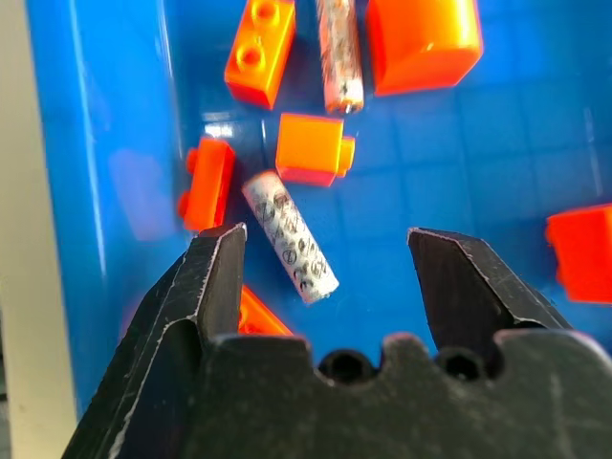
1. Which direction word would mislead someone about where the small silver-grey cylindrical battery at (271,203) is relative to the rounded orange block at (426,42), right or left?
right
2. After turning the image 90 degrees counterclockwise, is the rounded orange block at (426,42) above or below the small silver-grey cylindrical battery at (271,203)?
above
